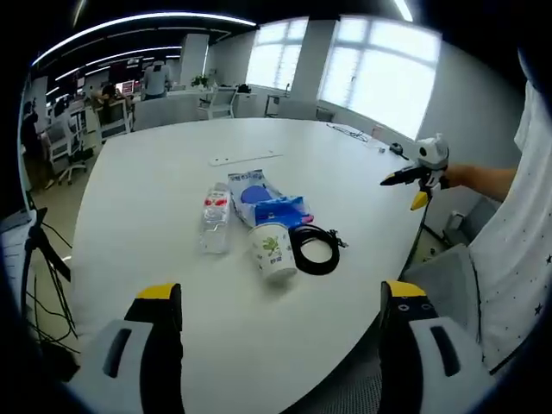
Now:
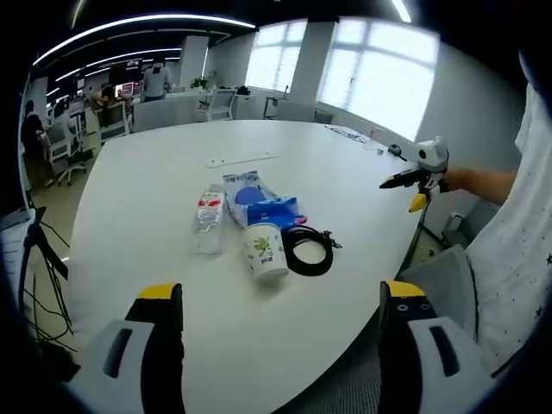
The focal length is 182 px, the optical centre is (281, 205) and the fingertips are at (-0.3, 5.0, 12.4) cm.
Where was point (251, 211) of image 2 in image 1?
[258, 211]
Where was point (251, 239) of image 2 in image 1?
[260, 239]
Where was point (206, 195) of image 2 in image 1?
[212, 194]
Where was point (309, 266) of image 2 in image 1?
[316, 264]
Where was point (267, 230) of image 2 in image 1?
[276, 230]
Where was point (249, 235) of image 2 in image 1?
[258, 234]
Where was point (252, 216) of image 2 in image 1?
[259, 215]
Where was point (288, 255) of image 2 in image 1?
[296, 254]
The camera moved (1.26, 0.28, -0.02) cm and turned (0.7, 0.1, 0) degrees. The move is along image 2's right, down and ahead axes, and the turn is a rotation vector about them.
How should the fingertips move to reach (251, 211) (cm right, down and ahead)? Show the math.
Match in image 1: (258, 211)
Lens distortion: small
Corrected for the turn = (258, 211) rotated by (-0.7, -0.1, 0) degrees = (258, 213)
Shift in x = 258 - 251 = 7 px, too small to triangulate
Depth by eye ≈ 33.2 cm
Right of the camera = (x - centre x) * depth / focal length = (251 - 281) * 33.2 / 182 = -5.5 cm
Down from the camera = (y - centre y) * depth / focal length = (211 - 205) * 33.2 / 182 = 1.1 cm
Offset = (right, down, depth) - fingertips = (-5.5, 1.1, 33.2) - (-0.3, 5.0, 12.4) = (-5.2, -3.9, 20.8) cm
Between the fingers? no
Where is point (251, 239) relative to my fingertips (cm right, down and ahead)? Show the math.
Match in image 1: (260, 239)
Lens distortion: small
Corrected for the turn = (260, 239) rotated by (-0.7, -0.1, 0) degrees = (260, 241)
Shift in x = 260 - 251 = 9 px, too small to triangulate
Depth by eye ≈ 27.7 cm
Right of the camera = (x - centre x) * depth / focal length = (251 - 281) * 27.7 / 182 = -4.6 cm
Down from the camera = (y - centre y) * depth / focal length = (239 - 205) * 27.7 / 182 = 5.2 cm
Offset = (right, down, depth) - fingertips = (-4.6, 5.2, 27.7) - (-0.3, 5.0, 12.4) = (-4.3, 0.2, 15.3) cm
Between the fingers? no
